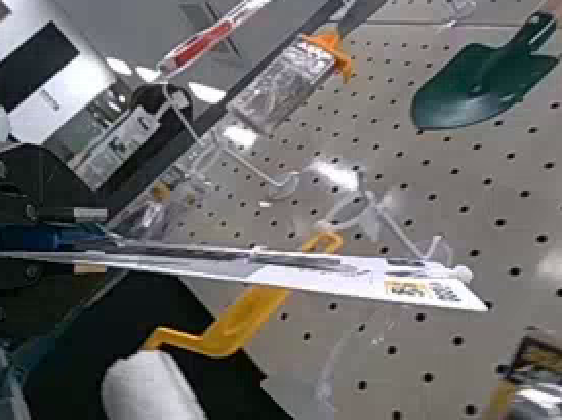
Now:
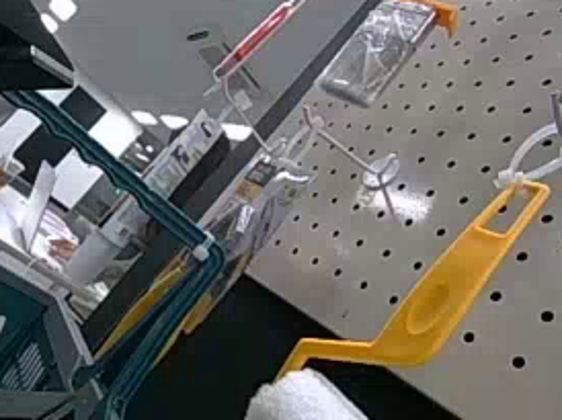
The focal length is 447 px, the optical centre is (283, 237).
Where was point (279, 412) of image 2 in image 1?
[123, 380]
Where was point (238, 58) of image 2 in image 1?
[180, 63]
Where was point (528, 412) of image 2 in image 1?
[327, 396]
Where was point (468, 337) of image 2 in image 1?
[308, 335]
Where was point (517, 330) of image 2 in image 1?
[339, 335]
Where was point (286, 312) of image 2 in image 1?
[189, 295]
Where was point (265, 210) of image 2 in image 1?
[167, 213]
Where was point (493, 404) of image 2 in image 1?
[307, 388]
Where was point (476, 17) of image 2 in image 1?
[391, 56]
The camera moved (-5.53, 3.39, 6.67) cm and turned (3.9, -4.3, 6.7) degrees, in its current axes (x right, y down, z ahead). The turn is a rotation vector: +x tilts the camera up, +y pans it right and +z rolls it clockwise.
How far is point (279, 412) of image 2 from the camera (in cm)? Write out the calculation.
Same point in image 1: (123, 380)
Lens distortion: small
Without the rotation = (123, 380) rotated by (-3.9, 4.3, -6.7) degrees = (176, 427)
Disparity in x = 176 − 279 = -103 px
Pixels from centre = 176 − 283 = -107 px
Depth = (focal length × move right − pixels from centre × move ahead) / disparity = (447 × (-5.53) − (-107) × 6.67) / (-103) = (-2471.91 − (-713.69)) / (-103) = -1758.22 / (-103) = 17.1 cm
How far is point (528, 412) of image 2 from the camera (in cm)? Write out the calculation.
Same point in image 1: (327, 396)
Lens distortion: small
Without the rotation = (327, 396) rotated by (-3.9, 4.3, -6.7) degrees = (384, 425)
Disparity in x = 384 − 528 = -144 px
Pixels from centre = 384 − 283 = 101 px
Depth = (focal length × move right − pixels from centre × move ahead) / disparity = (447 × (-5.53) − 101 × 6.67) / (-144) = (-2471.91 − 673.67) / (-144) = -3145.58 / (-144) = 21.8 cm
